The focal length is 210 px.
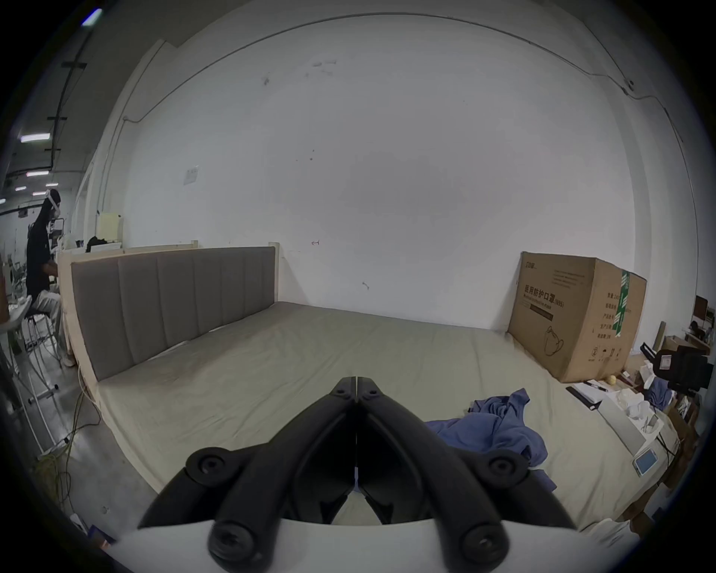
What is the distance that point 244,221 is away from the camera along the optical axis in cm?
134.8

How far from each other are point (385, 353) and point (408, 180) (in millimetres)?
931

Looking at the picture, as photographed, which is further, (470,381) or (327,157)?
(327,157)

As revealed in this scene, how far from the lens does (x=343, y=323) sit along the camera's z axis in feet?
3.452

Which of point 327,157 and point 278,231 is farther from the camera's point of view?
point 278,231

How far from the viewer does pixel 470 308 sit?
113.9 centimetres

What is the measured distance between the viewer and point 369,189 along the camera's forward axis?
45.07 inches

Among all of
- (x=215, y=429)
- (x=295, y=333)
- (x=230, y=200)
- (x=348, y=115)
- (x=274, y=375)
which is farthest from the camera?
(x=230, y=200)

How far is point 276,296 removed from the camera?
4.459 ft

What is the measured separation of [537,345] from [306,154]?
1.705 m

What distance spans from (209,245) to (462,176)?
1.900m

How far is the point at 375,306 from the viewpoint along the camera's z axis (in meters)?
1.258

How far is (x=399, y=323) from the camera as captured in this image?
1.134m

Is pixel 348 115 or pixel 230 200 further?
pixel 230 200

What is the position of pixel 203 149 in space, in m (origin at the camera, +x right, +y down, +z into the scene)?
(-1.431, -1.275, 1.330)

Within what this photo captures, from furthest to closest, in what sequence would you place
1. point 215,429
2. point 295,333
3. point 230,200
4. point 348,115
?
point 230,200, point 348,115, point 295,333, point 215,429

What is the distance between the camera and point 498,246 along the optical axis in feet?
3.416

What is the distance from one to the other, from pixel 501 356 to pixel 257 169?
1.844 m

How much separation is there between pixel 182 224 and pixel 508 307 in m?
2.695

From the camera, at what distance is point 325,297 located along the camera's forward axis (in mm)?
1315

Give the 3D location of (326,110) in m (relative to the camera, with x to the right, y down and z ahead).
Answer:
(-0.218, -1.192, 1.093)

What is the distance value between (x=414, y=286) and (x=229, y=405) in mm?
1051

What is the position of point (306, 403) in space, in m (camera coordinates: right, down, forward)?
(-0.131, 0.292, 0.475)
